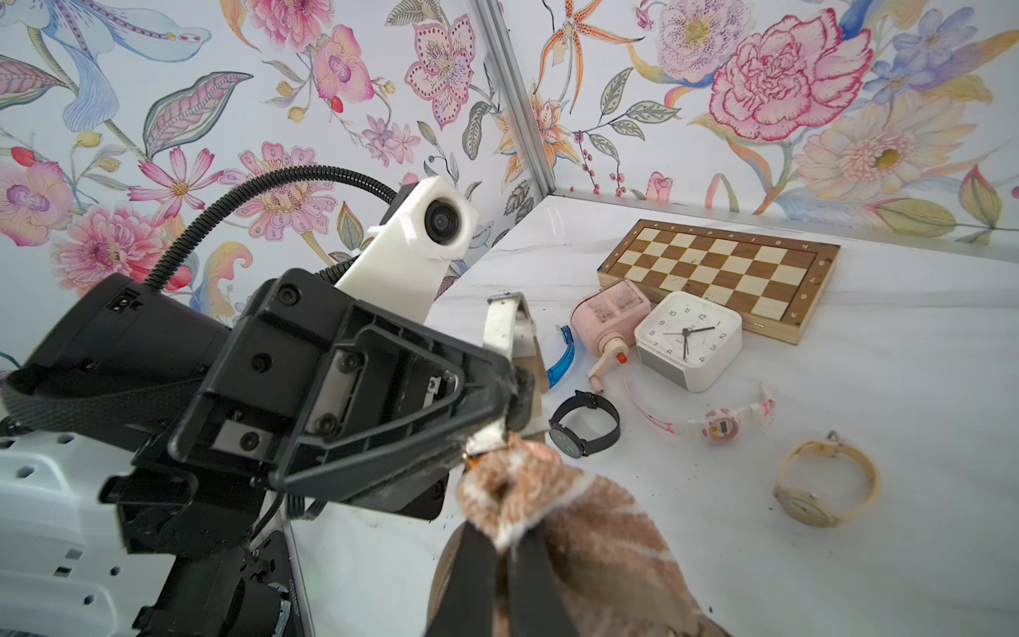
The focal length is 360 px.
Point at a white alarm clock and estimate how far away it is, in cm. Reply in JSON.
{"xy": [688, 335], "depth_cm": 38.8}
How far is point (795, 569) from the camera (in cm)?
26.3
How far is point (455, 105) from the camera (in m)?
0.69
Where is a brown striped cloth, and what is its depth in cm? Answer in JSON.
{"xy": [603, 536], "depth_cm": 8.2}
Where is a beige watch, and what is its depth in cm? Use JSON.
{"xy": [808, 509], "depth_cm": 27.1}
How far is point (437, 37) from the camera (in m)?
0.64
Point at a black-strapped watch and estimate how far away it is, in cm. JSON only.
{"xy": [578, 447], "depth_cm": 36.8}
